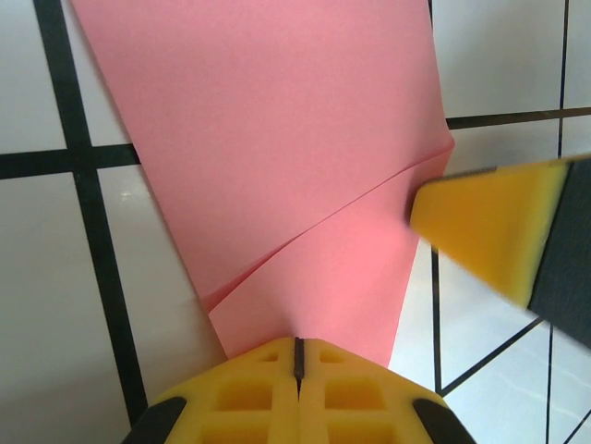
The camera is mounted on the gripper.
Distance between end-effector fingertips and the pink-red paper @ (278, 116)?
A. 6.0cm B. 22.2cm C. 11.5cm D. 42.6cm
A
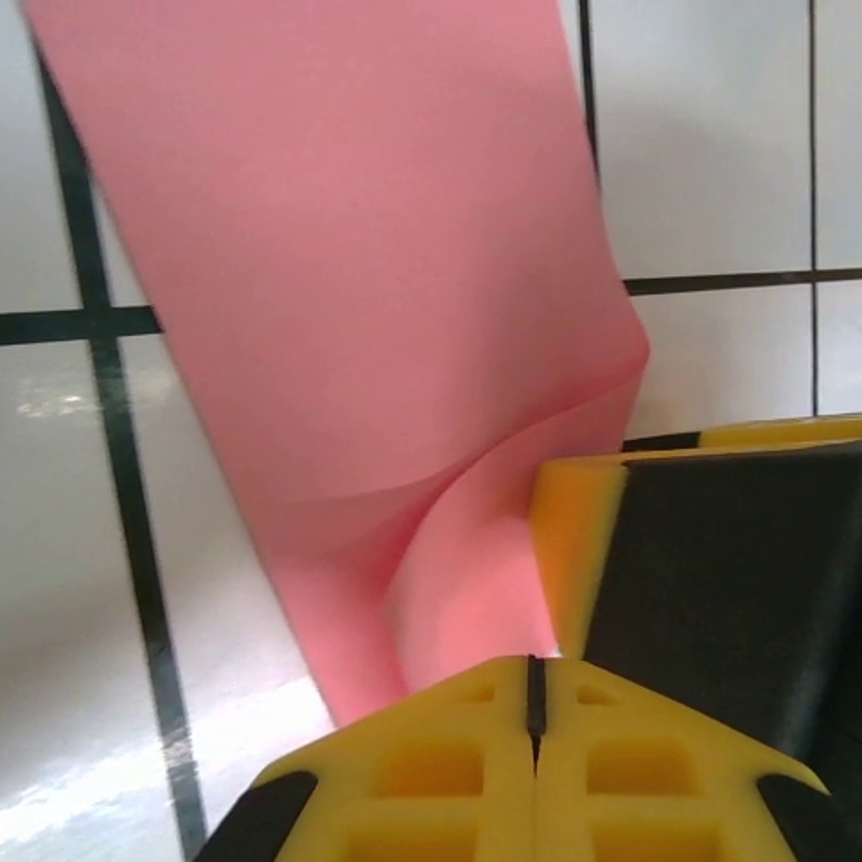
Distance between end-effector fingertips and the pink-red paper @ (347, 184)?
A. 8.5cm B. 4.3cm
A
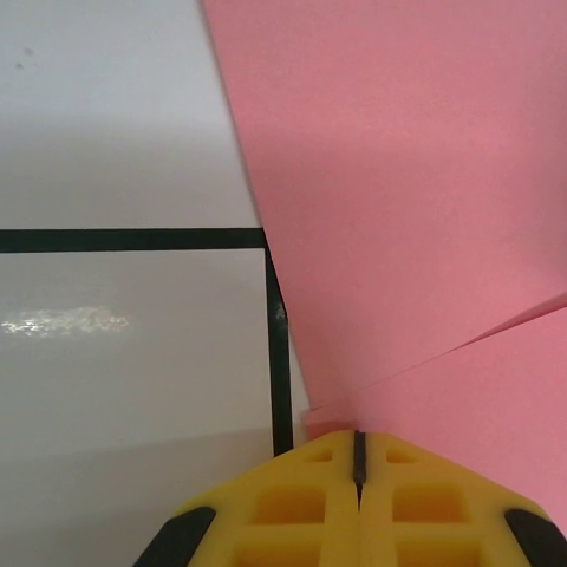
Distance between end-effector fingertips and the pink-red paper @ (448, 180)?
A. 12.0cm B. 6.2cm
B
